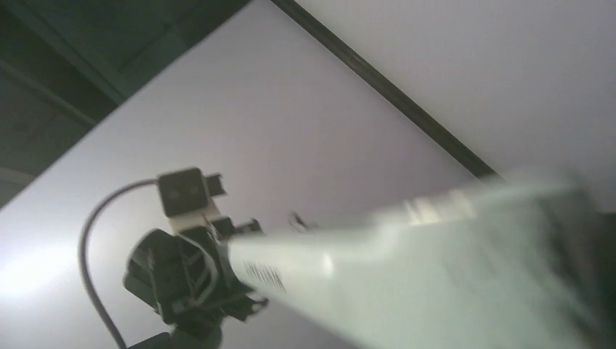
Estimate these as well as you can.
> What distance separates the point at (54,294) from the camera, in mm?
about 671 millimeters
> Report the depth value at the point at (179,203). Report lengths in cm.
about 29.9 centimeters
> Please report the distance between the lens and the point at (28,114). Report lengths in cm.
about 187.2 centimeters
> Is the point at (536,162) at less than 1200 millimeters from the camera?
yes
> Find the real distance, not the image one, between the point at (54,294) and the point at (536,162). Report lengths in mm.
about 1063 millimeters
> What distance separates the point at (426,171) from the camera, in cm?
about 79.2 centimeters
